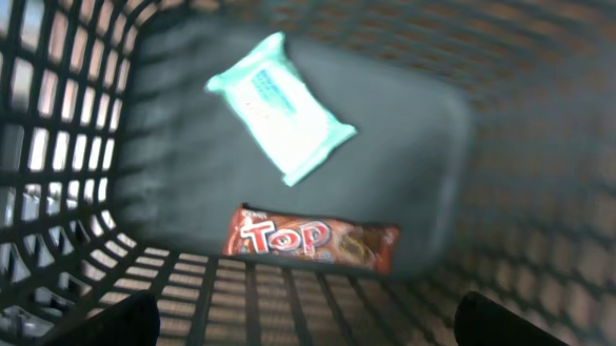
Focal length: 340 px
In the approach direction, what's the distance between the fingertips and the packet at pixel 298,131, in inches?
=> 9.9 inches
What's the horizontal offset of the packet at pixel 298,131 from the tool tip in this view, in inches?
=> left: 0.2 inches
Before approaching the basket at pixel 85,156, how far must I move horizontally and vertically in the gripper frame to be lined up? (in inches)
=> left: 7.1 inches and down: 1.0 inches
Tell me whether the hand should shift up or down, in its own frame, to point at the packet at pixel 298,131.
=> down
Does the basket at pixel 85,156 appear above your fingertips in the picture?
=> yes
